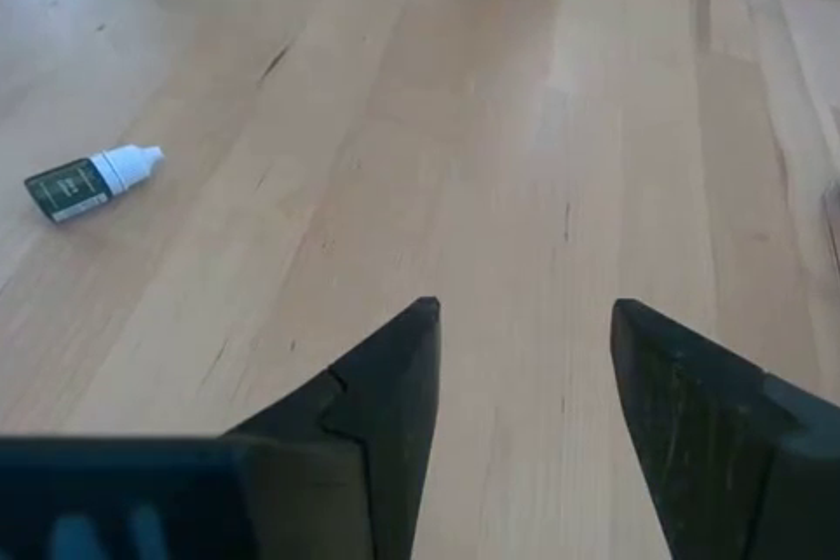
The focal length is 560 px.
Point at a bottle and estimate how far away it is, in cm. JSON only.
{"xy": [88, 182], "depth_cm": 21.6}
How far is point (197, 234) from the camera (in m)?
0.23
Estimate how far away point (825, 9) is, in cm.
43.2
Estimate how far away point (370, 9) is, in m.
0.33
